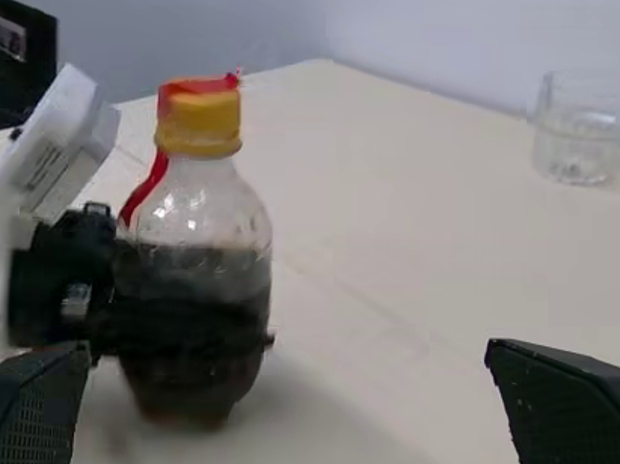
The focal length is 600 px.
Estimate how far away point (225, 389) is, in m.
0.275
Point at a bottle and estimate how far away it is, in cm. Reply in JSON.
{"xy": [195, 226], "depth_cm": 24.2}
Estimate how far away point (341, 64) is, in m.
0.869
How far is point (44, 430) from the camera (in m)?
0.081
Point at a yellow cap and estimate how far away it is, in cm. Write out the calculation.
Position in the image: (198, 118)
Endpoints: (159, 116), (240, 116)
Size in pixels = 240 − 159 = 81 px
Physical size ≈ 3.2 cm
Depth = focal length × physical size / size in pixels = 600 × 3.2 / 81 = 23.7 cm
